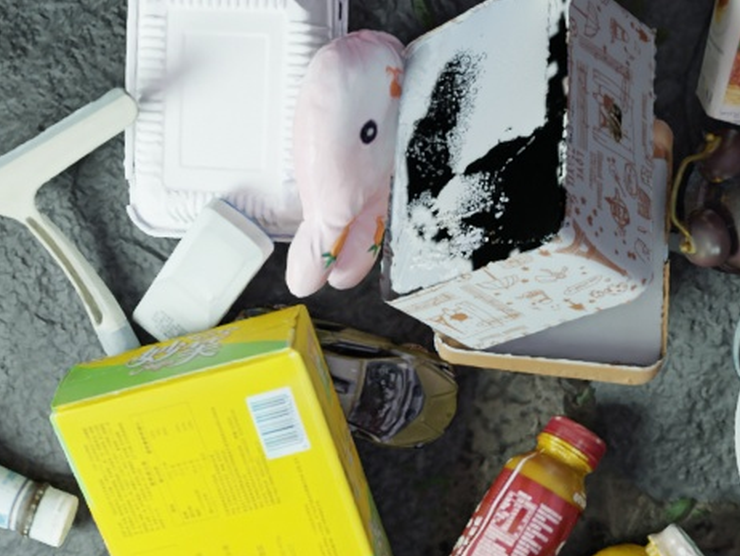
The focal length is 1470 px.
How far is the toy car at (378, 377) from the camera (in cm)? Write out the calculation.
Edges: (320, 345), (459, 389)
Physical span ~ 9.3 cm
Apparent span = sqrt((459 - 320)**2 + (389 - 345)**2) = 146 px
Depth = focal length * physical span / apparent span = 1470 * 9.3 / 146 = 93.6 cm
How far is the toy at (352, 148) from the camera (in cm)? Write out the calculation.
Edges: (357, 30), (330, 287)
Physical span ~ 15.4 cm
Apparent span = sqrt((357 - 330)**2 + (287 - 30)**2) = 258 px
Depth = focal length * physical span / apparent span = 1470 * 15.4 / 258 = 87.7 cm
